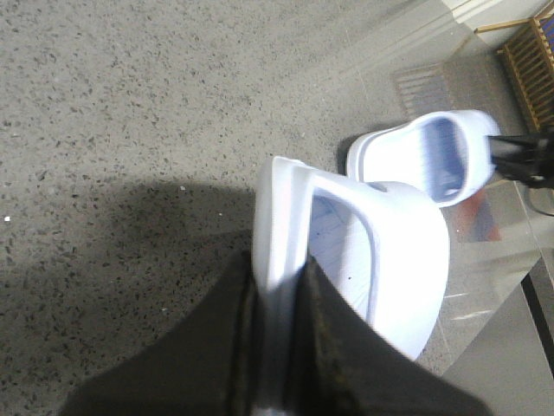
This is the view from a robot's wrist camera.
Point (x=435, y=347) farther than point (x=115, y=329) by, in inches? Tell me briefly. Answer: Close to 9 in.
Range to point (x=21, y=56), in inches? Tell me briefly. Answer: Depth: 8 in.
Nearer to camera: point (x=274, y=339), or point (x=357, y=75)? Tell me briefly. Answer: Point (x=274, y=339) is closer.
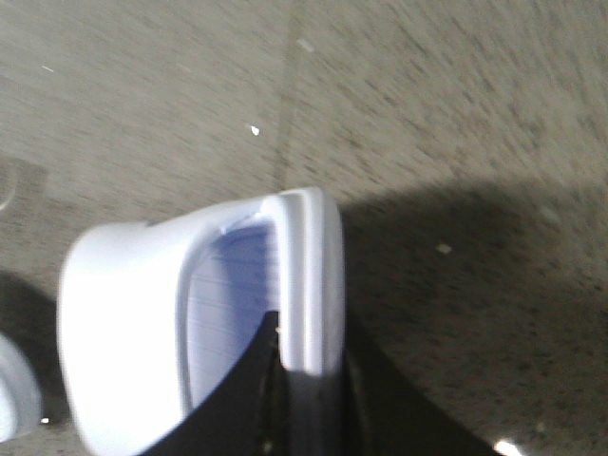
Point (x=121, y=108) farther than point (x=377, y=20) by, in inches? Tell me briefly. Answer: Close to 5 in.
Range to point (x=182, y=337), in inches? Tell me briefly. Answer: Depth: 6 in.
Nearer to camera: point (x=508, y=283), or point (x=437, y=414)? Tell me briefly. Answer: Point (x=437, y=414) is closer.
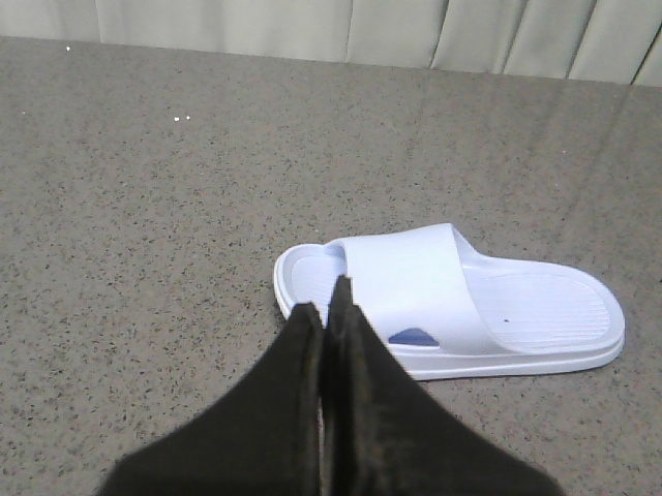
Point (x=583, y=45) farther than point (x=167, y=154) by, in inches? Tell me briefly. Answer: Close to 8 in.
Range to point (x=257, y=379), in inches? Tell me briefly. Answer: Depth: 3 in.
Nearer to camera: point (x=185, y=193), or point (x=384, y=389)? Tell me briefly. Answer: Point (x=384, y=389) is closer.
